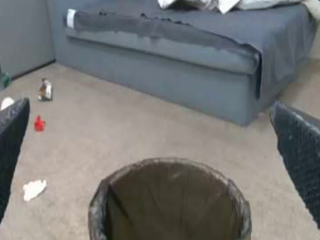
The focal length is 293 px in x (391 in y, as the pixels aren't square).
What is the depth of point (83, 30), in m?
1.657
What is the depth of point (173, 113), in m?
1.294
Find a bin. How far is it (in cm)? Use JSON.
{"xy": [170, 231], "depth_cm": 61.1}
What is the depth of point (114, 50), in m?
1.543
